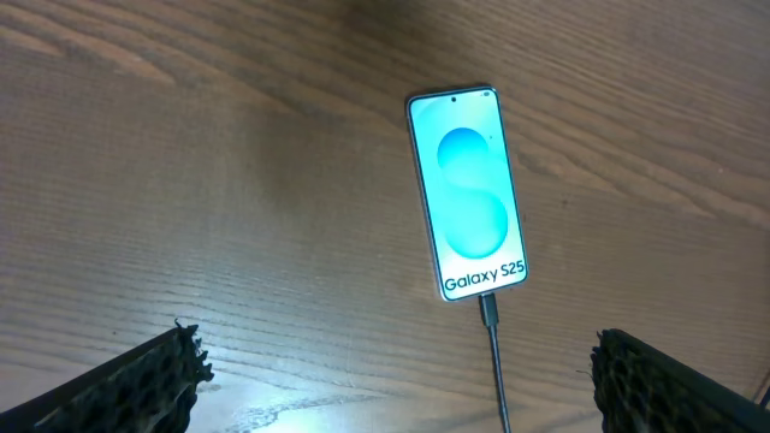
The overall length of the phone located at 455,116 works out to 14.6 cm.
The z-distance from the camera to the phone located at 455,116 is 27.4 cm.
